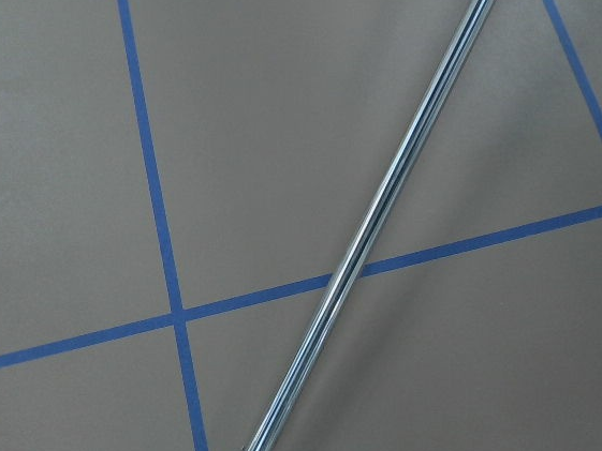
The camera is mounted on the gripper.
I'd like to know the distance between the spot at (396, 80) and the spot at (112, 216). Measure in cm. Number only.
28.6
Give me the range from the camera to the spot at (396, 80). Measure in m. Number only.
0.462
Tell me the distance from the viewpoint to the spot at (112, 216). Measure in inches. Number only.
17.5
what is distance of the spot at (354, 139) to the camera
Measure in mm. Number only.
450
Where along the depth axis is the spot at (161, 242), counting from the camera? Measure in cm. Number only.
43.8
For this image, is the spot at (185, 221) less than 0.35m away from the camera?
no
